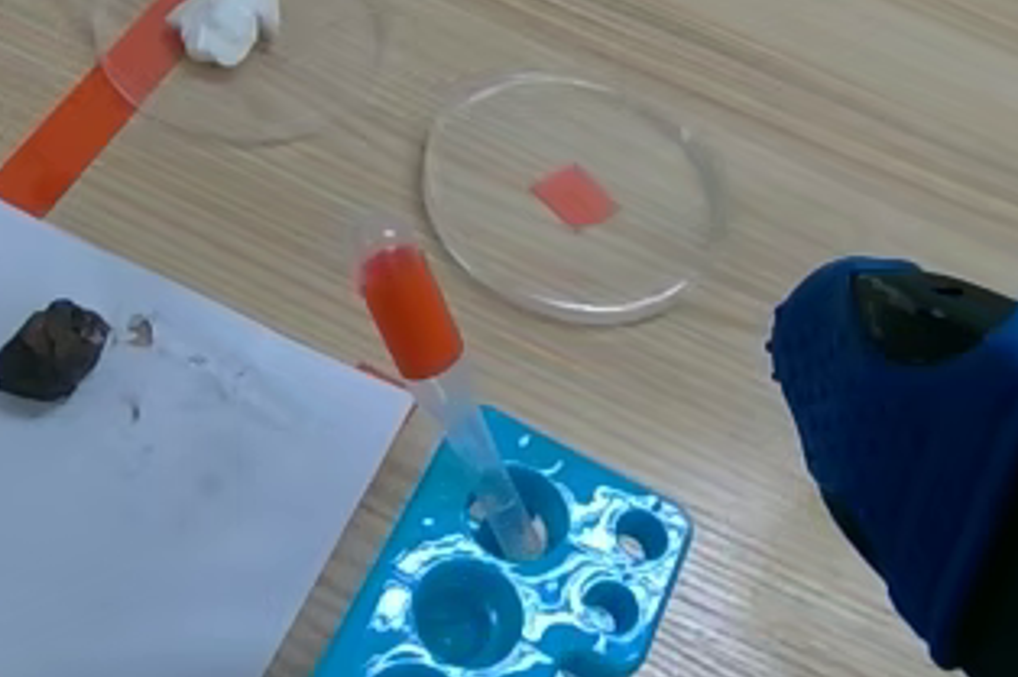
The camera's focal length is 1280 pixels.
Does the dark brown mineral chunk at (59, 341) span less than 4 centimetres in width? (yes/no) Answer: yes
Picture the camera frozen in place: which way must the dark brown mineral chunk move to reach the horizontal centre of the image? Answer: right
